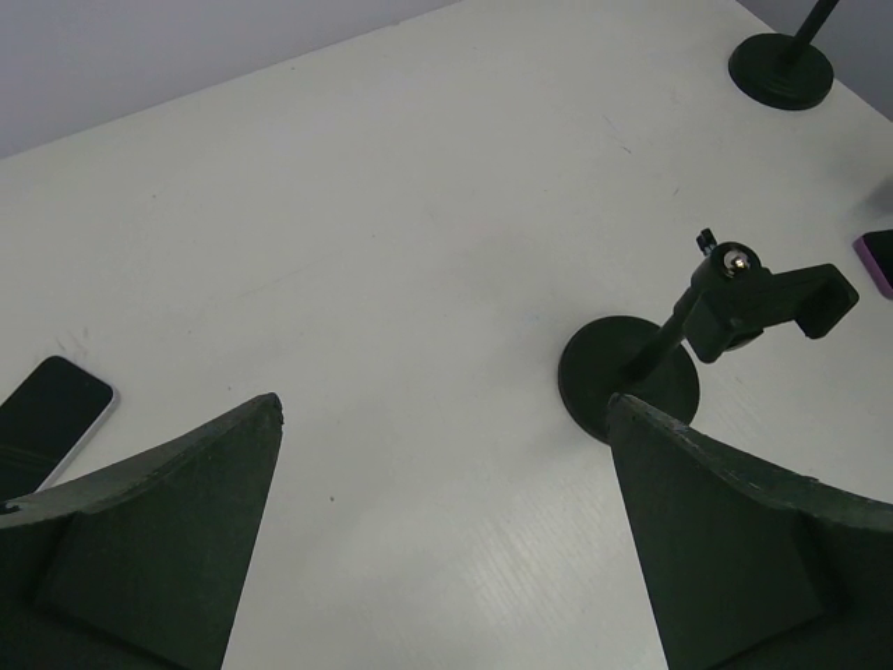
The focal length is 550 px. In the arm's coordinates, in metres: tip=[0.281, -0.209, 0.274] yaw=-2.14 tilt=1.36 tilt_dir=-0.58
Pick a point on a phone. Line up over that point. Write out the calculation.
Phone: pixel (60, 405)
Where the gripper would land: (431, 540)
Offset right in the picture ≈ -0.278 m
Offset up in the picture ≈ 0.091 m
Picture right, in the arm's axes = (cos(yaw), sin(yaw)) = (cos(-2.14), sin(-2.14)) = (-0.539, -0.842)
Picture up, in the arm's axes = (-sin(yaw), cos(yaw)) = (0.842, -0.539)
Move = offset right × picture right + offset up × picture up = -0.278 × (-0.539, -0.842) + 0.091 × (0.842, -0.539) = (0.226, 0.185) m
Target = tip + move = (0.281, -0.209) + (0.226, 0.185) = (0.507, -0.024) m
Distance to move = √(0.226² + 0.185²) = 0.292 m
Lined up before the move (within 0.02 m)? 0.292 ≥ 0.02, so no
